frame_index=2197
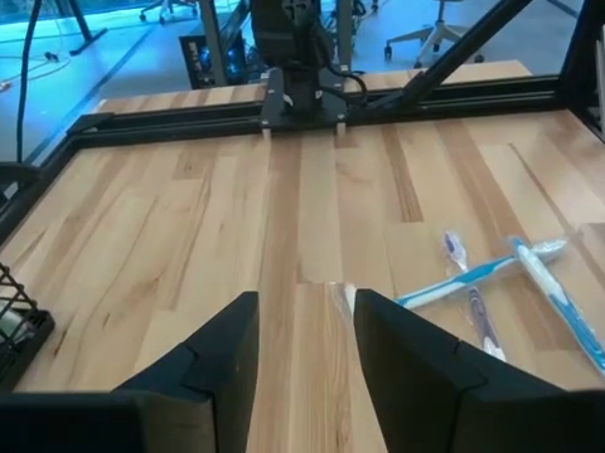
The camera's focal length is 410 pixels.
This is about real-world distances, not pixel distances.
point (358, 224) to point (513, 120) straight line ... 294 millimeters
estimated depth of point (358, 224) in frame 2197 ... 438 millimeters
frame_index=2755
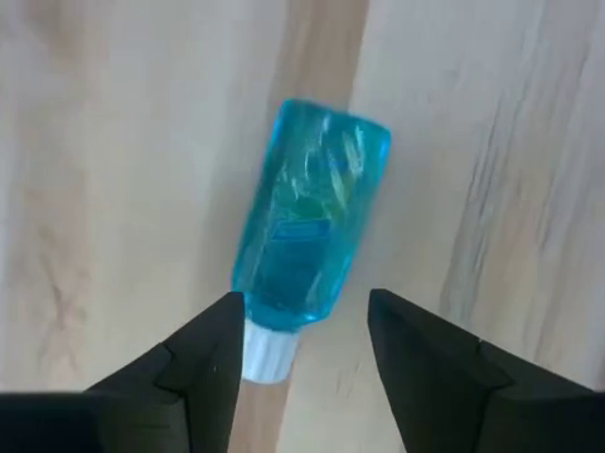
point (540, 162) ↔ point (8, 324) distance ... 216 millimeters
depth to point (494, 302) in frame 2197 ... 349 millimeters
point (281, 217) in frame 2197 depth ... 459 millimeters
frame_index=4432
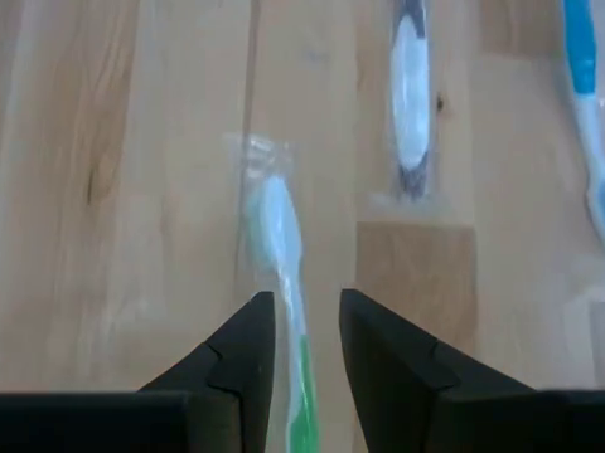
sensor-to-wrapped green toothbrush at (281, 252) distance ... 146 millimeters
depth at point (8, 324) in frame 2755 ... 169 millimeters
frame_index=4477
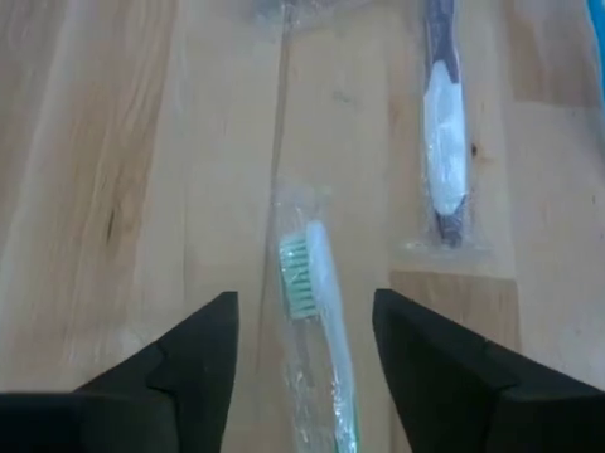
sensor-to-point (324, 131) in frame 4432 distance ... 158 millimeters
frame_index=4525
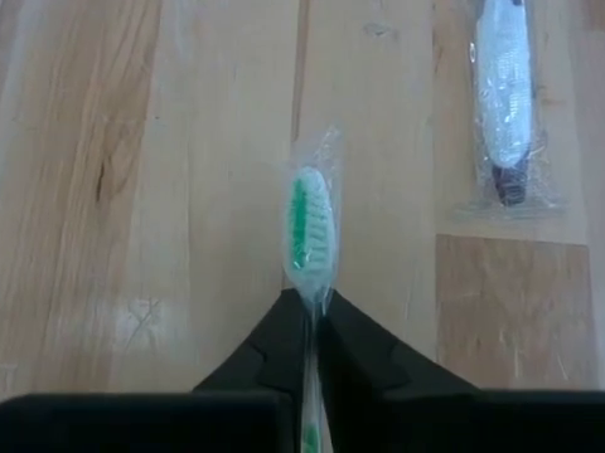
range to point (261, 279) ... 112 millimeters
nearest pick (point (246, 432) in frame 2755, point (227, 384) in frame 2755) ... point (227, 384) in frame 2755
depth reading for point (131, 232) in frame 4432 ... 141 millimeters
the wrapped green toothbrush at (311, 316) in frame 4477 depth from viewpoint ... 136 millimeters
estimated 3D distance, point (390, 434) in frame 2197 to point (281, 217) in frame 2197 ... 380 millimeters
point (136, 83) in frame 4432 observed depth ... 151 millimeters
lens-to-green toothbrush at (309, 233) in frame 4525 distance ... 108 millimeters
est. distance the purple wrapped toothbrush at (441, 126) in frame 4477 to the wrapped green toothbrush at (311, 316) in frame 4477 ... 84 millimeters
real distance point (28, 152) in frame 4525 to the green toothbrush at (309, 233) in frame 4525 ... 83 millimeters
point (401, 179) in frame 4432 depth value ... 158 millimeters
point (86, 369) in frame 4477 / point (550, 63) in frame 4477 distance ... 213 millimeters
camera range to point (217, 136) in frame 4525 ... 118 millimeters
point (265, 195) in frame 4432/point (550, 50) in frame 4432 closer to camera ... point (265, 195) in frame 4432
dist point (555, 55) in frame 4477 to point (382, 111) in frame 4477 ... 82 millimeters
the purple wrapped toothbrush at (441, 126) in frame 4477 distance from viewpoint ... 154 millimeters
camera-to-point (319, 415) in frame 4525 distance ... 104 millimeters
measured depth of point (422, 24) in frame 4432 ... 163 millimeters
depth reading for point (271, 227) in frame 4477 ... 143 millimeters
